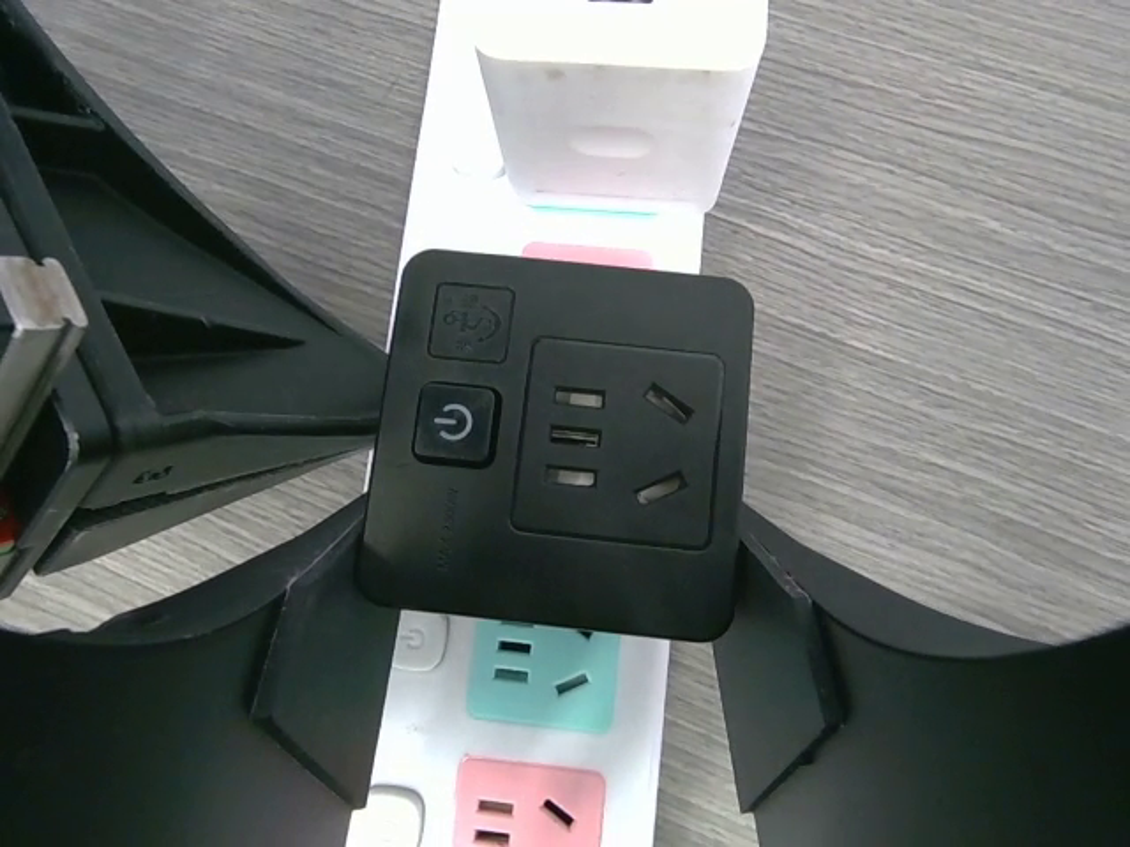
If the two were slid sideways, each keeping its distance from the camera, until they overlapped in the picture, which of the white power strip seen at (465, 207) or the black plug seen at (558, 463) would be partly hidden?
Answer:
the white power strip
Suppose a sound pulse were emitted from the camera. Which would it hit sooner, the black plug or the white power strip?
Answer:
the black plug
